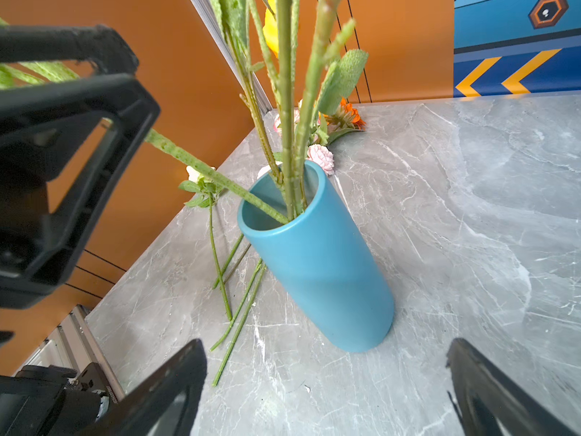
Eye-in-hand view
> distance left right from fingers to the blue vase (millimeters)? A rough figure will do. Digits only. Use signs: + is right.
-7
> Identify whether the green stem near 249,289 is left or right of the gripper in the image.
left
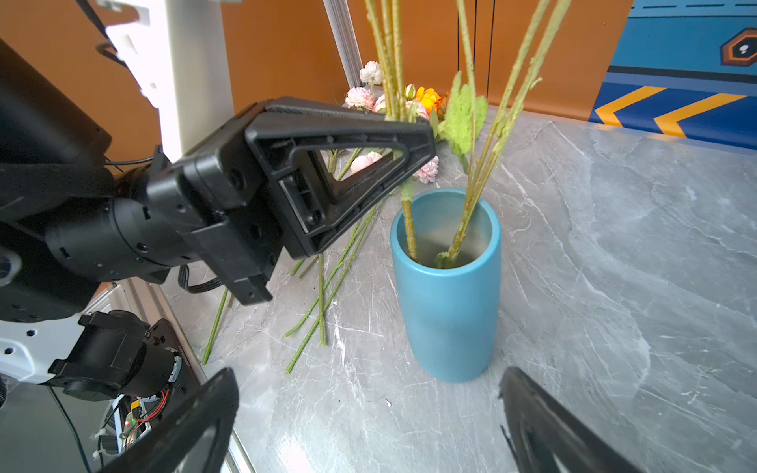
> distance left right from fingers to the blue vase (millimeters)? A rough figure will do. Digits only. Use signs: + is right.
53
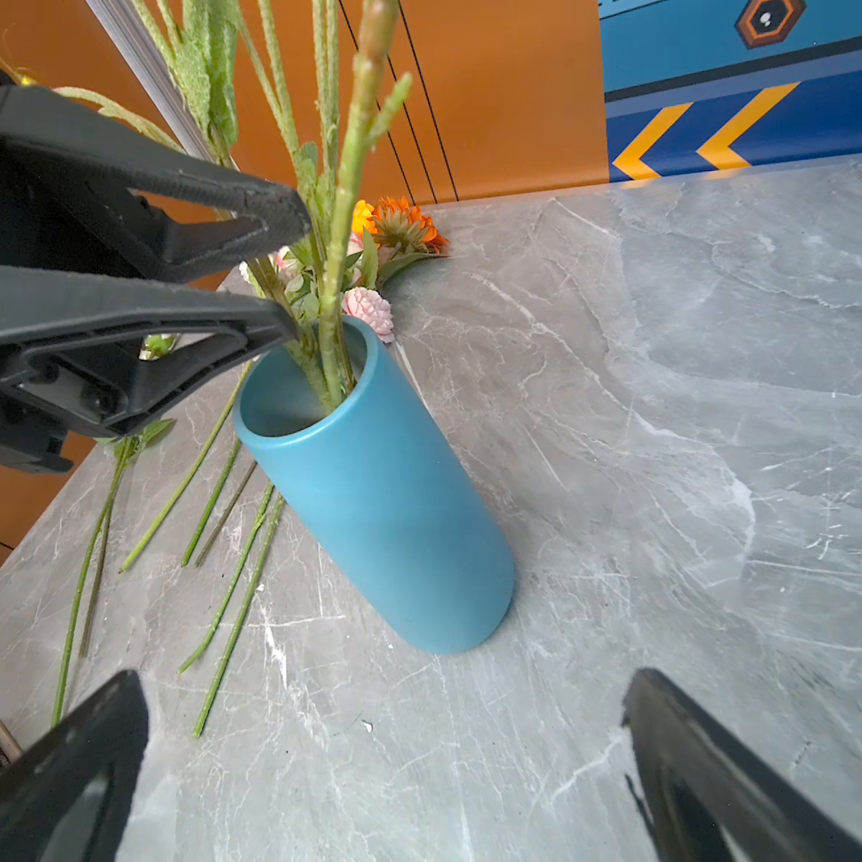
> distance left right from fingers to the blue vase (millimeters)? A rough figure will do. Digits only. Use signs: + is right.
-6
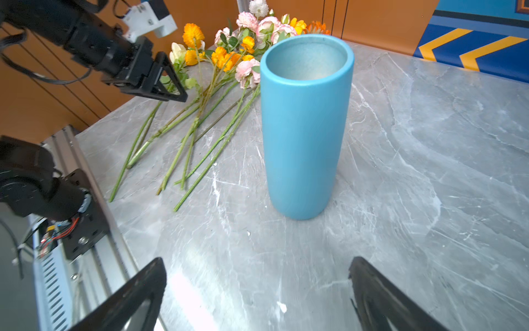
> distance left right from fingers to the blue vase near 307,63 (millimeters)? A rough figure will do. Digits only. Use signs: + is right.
48
